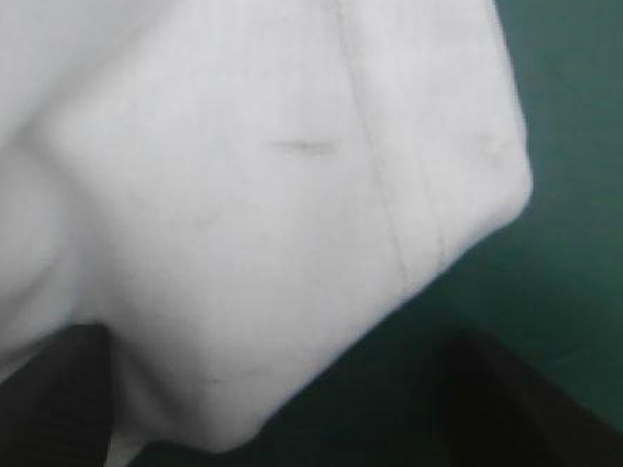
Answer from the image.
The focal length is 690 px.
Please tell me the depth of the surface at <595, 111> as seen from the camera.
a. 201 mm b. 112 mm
b
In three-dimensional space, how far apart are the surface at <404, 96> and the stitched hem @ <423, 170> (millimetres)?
12 mm
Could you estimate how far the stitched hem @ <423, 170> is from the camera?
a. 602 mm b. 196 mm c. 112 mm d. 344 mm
c
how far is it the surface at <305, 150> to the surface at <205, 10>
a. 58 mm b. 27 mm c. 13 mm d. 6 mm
b
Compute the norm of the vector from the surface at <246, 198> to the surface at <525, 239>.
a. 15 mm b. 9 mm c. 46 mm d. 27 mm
c
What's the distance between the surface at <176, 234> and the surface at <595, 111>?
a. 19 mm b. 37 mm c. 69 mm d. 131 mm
c
